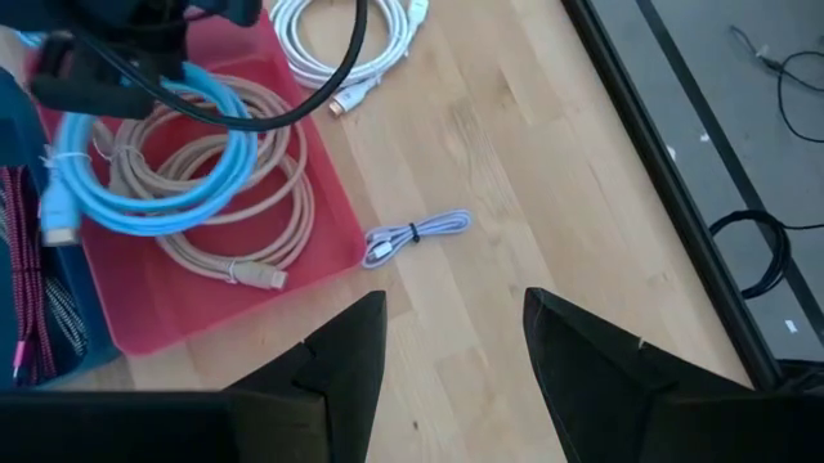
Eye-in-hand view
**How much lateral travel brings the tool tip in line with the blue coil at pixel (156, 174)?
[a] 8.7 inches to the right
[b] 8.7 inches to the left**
b

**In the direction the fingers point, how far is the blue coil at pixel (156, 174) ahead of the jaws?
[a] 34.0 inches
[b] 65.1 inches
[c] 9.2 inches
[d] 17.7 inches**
c

